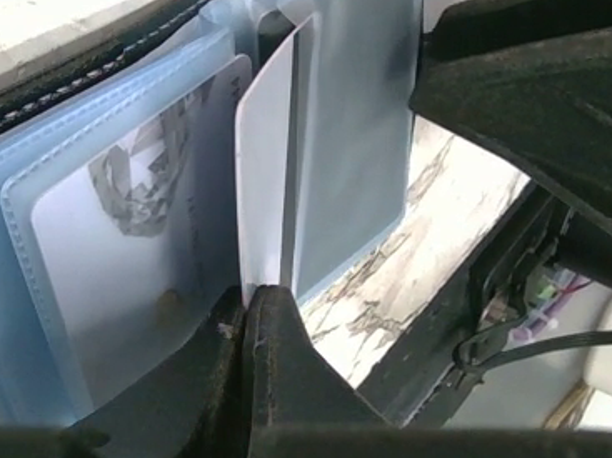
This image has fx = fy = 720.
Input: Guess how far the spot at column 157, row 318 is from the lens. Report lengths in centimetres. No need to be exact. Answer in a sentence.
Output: The z-distance from the camera to the spot at column 157, row 318 is 15 cm.
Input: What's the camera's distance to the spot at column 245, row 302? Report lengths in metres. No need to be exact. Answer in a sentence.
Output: The estimated depth of the spot at column 245, row 302 from the camera is 0.13 m.
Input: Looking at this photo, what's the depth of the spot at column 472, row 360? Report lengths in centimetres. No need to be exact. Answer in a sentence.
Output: In camera coordinates, the spot at column 472, row 360 has a depth of 38 cm.
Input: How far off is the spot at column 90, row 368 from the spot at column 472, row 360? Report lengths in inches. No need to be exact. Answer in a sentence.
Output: The distance of the spot at column 472, row 360 from the spot at column 90, row 368 is about 11 in.
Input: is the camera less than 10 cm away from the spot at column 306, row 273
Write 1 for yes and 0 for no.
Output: 0
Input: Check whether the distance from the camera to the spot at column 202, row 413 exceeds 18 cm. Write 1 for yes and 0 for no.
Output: 0
